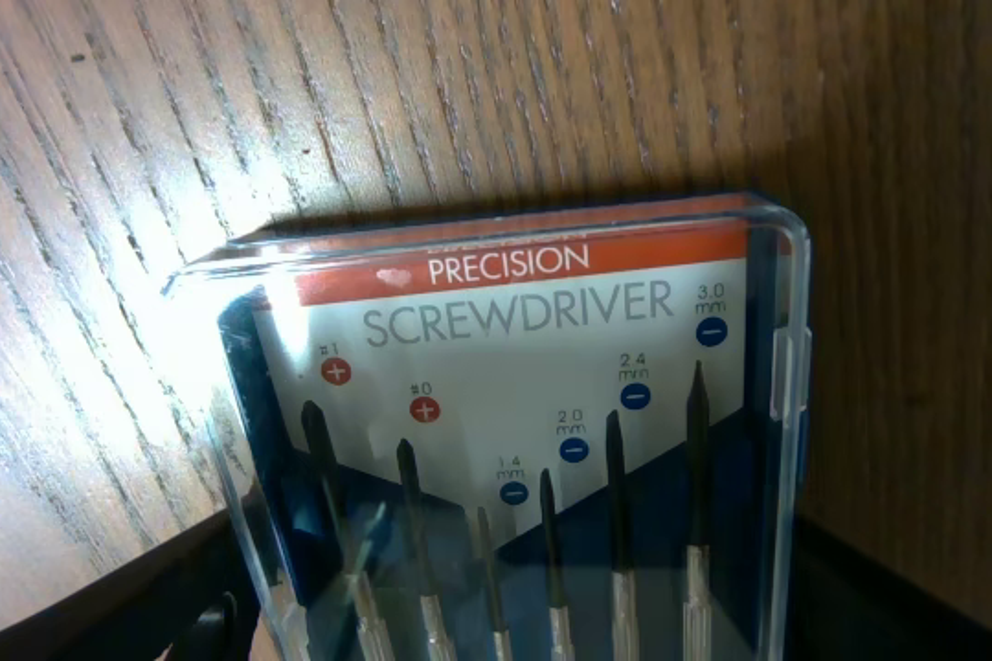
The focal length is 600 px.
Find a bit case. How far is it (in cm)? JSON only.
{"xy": [482, 366], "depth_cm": 8.4}
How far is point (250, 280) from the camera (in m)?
0.075
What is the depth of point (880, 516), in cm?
9.6
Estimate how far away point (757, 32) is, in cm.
7.0
